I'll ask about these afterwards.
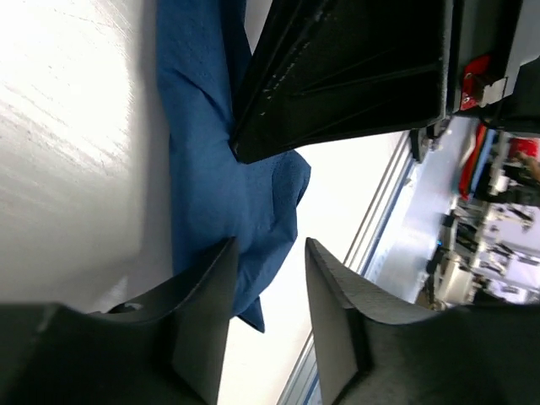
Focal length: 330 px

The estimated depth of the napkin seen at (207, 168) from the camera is 131 mm.
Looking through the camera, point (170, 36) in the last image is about 111 mm away.
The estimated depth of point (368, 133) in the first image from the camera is 130 mm.
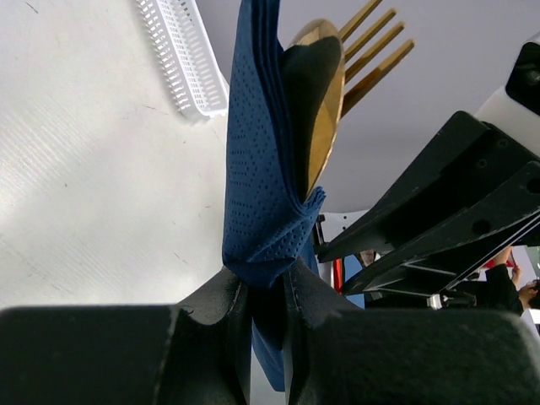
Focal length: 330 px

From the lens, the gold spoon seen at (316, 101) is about 88 mm away.
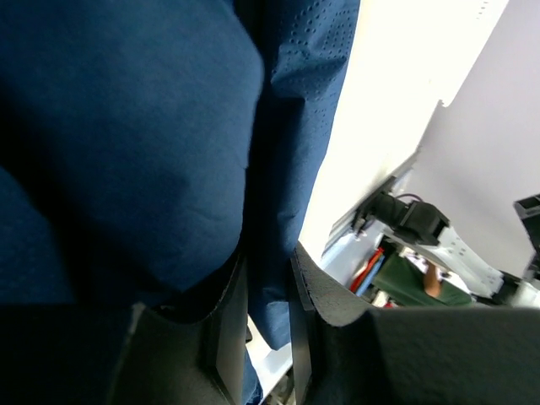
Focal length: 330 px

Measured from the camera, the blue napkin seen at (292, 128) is 93 mm away.
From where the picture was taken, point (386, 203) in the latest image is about 724 mm away.
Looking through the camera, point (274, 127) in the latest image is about 97 mm away.
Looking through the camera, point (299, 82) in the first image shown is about 117 mm away.
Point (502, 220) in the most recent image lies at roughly 891 mm from the camera.
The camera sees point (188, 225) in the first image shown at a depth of 134 mm.
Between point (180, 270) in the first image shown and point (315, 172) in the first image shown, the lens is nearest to point (180, 270) in the first image shown.
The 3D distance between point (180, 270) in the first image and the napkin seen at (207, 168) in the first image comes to 45 mm.
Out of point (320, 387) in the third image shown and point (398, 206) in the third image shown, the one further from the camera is point (398, 206) in the third image shown.
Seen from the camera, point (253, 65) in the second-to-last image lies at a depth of 87 mm.
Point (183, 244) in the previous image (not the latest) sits 490 mm from the camera.
